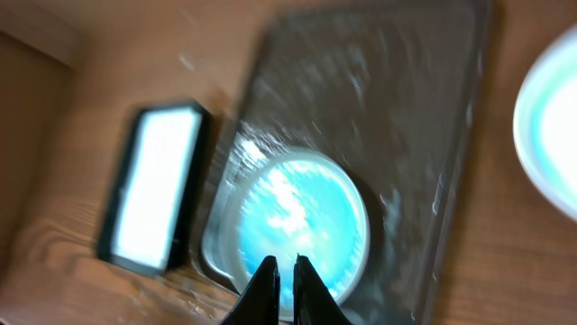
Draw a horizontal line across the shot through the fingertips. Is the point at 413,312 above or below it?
below
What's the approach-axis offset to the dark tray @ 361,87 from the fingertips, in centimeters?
28.7 cm
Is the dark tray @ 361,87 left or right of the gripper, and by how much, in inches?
3.5 in right
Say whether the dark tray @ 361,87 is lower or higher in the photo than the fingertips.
higher
